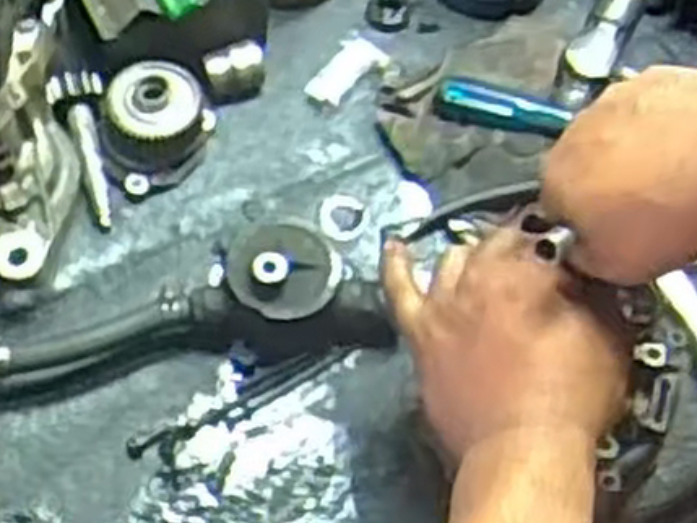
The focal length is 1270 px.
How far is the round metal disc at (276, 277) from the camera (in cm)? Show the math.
Edges: (224, 271), (343, 271)
Real size ≈ 7.0 cm
Size in pixels = 343 - 224 = 119 px
Distance from the camera = focal length * real size / size in pixels = 1270 * 7.0 / 119 = 74.7 cm
